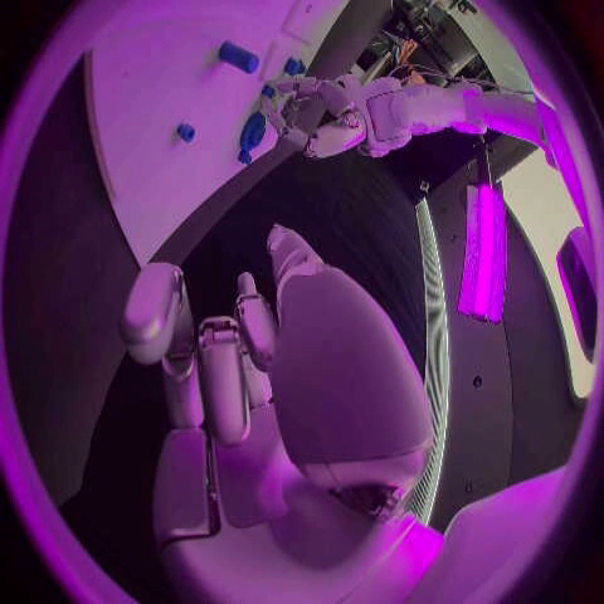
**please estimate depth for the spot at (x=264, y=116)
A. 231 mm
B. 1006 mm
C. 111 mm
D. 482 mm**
A. 231 mm

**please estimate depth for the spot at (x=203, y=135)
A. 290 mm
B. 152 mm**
B. 152 mm

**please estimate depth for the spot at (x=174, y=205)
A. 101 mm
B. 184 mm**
B. 184 mm

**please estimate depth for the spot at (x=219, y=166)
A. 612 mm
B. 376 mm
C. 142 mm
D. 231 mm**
D. 231 mm

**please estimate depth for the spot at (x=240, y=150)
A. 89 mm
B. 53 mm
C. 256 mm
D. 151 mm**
C. 256 mm

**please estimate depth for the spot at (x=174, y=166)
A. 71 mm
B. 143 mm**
B. 143 mm

